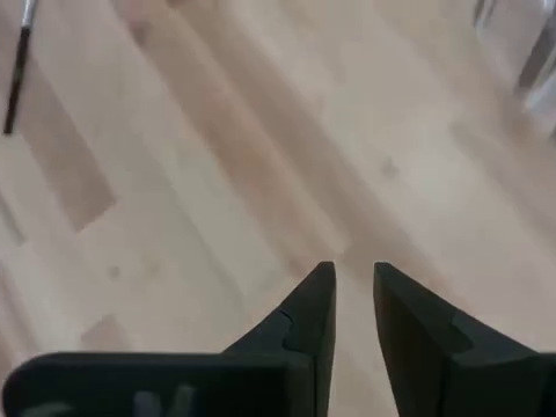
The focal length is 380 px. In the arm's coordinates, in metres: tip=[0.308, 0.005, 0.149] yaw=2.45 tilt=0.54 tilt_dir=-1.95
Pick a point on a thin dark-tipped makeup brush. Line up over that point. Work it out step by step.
Thin dark-tipped makeup brush: at (24, 36)
Spot straight below the gripper: (374, 270)
Offset right in the picture ≈ -0.324 m
Offset up in the picture ≈ 0.215 m
Picture right, in the arm's axes = (cos(yaw), sin(yaw)) = (cos(2.45), sin(2.45)) = (-0.770, 0.638)
Picture up, in the arm's axes = (-sin(yaw), cos(yaw)) = (-0.638, -0.770)
Move = offset right × picture right + offset up × picture up = -0.324 × (-0.770, 0.638) + 0.215 × (-0.638, -0.770) = (0.112, -0.372) m
Goal = tip + move = (0.308, 0.005) + (0.112, -0.372) = (0.420, -0.367) m
Distance to move = √(0.112² + (-0.372)²) = 0.388 m
Lined up to begin with (within 0.02 m)? 0.388 ≥ 0.02, so no
